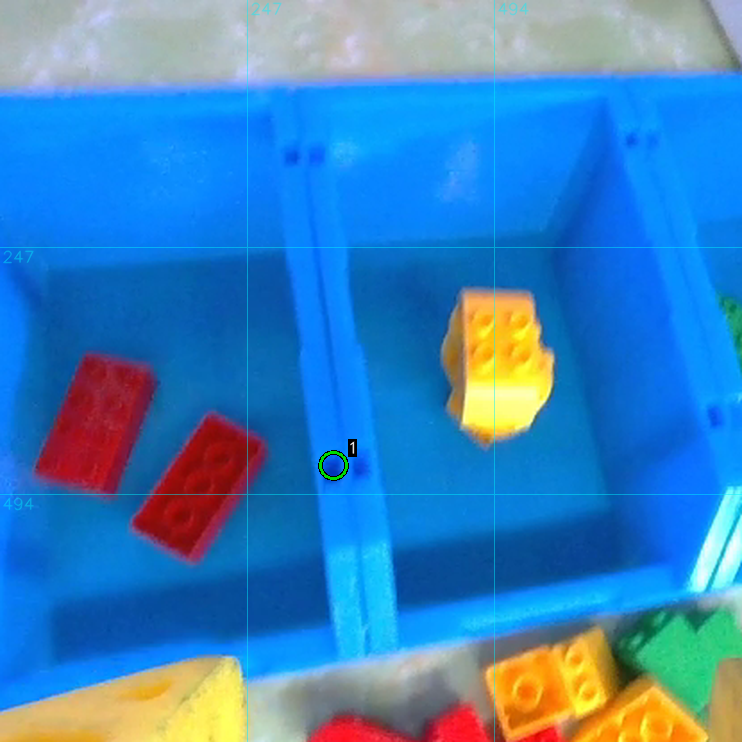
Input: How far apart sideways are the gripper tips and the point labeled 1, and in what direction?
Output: Best guess: 2.1 inches left.
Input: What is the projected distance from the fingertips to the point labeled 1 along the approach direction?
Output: Close to 5.8 inches.
